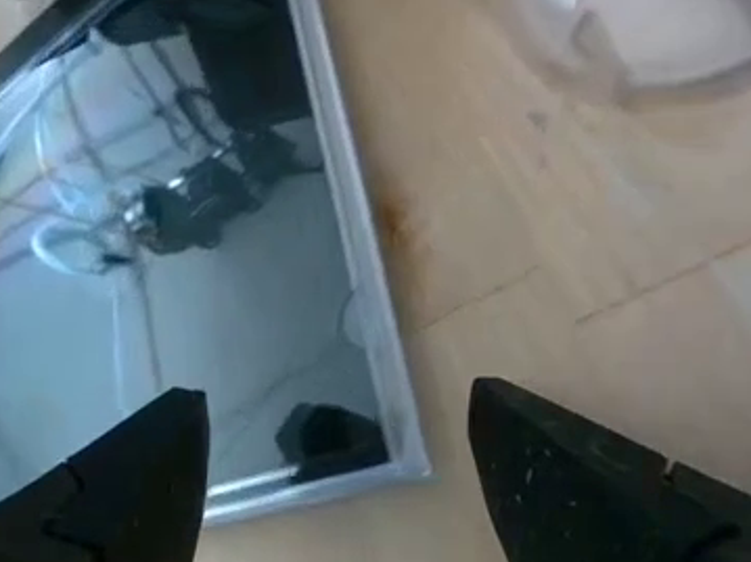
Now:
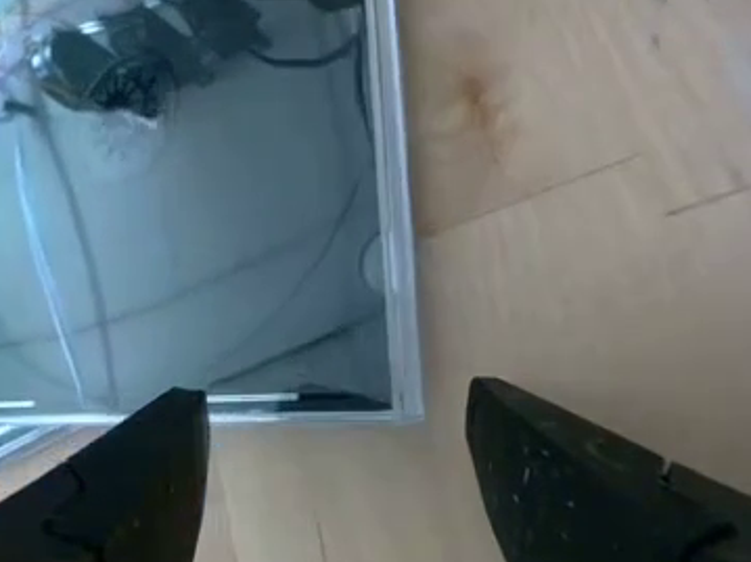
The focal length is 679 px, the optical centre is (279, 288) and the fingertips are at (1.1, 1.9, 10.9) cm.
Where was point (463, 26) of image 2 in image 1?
[378, 161]
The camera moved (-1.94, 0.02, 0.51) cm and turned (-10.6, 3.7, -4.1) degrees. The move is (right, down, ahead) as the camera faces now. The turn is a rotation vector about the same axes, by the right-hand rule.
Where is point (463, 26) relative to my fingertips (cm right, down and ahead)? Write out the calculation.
Match in image 1: (378, 161)
Lens distortion: small
Corrected for the turn = (378, 161) rotated by (10.6, -3.7, 4.1) degrees = (351, 33)
Disparity in x = 351 - 463 = -112 px
Pixels from centre = 351 - 279 = 72 px
Depth = (focal length · move right - pixels from centre · move ahead) / disparity = (679 · (-1.94) - 72 · 0.51) / (-112) = (-1317.26 - 36.72) / (-112) = -1353.98 / (-112) = 12.1 cm
Right of the camera = (x - centre x) · depth / focal length = (463 - 279) · 12.1 / 679 = 3.3 cm
Down from the camera = (y - centre y) · depth / focal length = (26 - 288) · 12.1 / 679 = -4.7 cm
Offset = (right, down, depth) - fingertips = (3.3, -4.7, 12.1) - (1.1, 1.9, 10.9) = (2.2, -6.6, 1.2) cm
Would closing now pinch that exact spot? no
